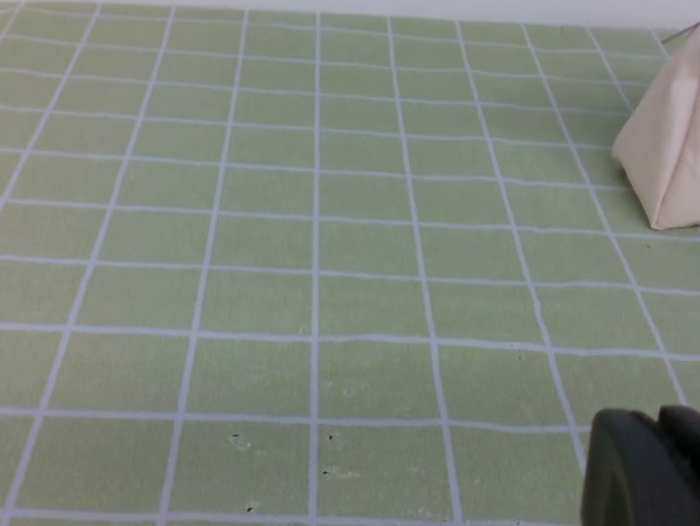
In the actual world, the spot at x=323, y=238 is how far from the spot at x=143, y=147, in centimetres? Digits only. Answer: 12.3
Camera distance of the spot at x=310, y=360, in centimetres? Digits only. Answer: 32.5
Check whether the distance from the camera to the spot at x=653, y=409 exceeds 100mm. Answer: yes
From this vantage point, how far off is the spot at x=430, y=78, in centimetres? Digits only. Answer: 52.1
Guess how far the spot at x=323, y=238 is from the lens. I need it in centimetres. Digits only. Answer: 38.6
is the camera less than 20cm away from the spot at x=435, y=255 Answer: no
